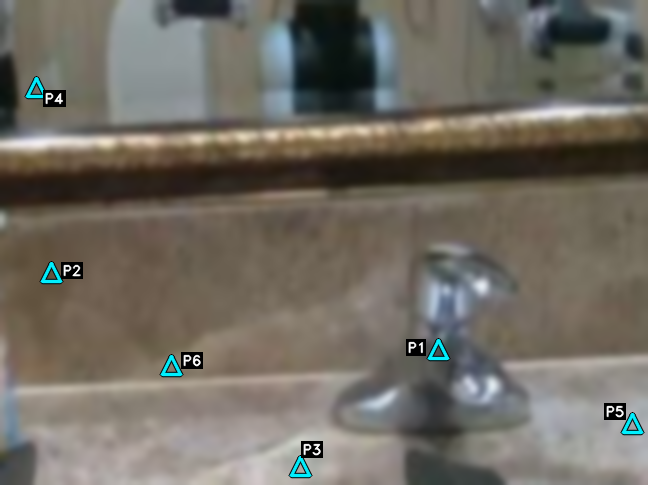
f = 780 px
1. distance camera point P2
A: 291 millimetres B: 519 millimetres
B
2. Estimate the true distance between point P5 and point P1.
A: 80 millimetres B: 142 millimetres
B
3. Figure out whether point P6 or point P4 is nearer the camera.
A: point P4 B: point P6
B
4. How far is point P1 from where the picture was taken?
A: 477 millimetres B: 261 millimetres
A
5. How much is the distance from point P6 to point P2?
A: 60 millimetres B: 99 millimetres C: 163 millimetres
B
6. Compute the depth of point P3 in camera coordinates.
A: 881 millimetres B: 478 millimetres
B
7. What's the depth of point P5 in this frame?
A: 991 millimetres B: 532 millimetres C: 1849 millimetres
B
